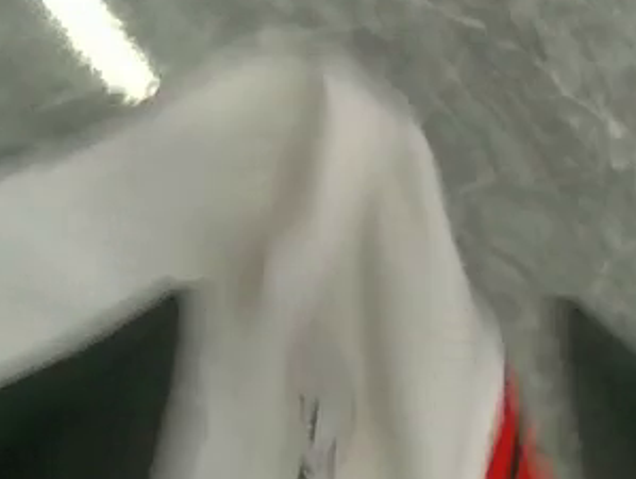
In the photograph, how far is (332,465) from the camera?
305mm

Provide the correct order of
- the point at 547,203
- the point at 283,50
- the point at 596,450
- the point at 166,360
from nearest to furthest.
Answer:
the point at 596,450 → the point at 166,360 → the point at 283,50 → the point at 547,203

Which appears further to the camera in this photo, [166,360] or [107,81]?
[107,81]

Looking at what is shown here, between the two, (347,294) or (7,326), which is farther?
(347,294)

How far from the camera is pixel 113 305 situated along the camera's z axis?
278 millimetres

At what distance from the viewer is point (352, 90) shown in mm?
299

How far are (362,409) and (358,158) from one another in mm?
91

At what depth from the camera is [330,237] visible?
29.5 centimetres

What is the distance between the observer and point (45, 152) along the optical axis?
275 millimetres

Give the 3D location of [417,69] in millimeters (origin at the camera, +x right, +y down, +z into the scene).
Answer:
(37, -63, 305)

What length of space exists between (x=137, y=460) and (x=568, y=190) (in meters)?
0.25

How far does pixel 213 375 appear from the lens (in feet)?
0.96

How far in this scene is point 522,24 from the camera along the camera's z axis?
313 millimetres

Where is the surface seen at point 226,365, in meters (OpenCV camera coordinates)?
(-0.031, 0.043, 0.292)

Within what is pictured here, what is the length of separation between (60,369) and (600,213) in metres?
0.27

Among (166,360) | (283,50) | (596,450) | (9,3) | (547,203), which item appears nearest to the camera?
(596,450)

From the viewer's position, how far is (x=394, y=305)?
30.4 centimetres

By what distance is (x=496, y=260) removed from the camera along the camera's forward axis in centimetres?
32.4

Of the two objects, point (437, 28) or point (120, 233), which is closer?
point (120, 233)

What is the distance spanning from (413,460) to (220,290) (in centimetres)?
9.6

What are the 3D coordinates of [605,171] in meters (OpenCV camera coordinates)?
(0.118, -0.028, 0.332)

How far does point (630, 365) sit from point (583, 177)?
0.23m

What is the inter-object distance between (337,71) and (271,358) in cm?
10.4
